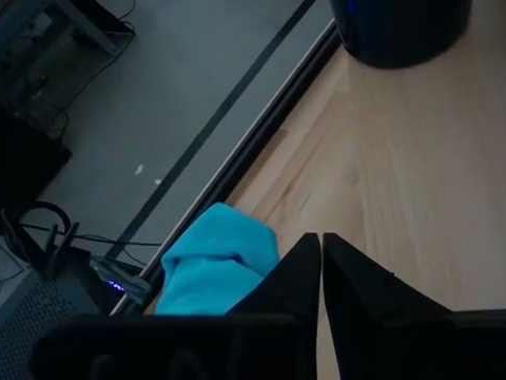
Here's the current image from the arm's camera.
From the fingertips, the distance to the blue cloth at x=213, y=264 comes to 24.2cm.
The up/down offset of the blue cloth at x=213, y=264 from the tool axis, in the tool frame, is 12.1cm down.
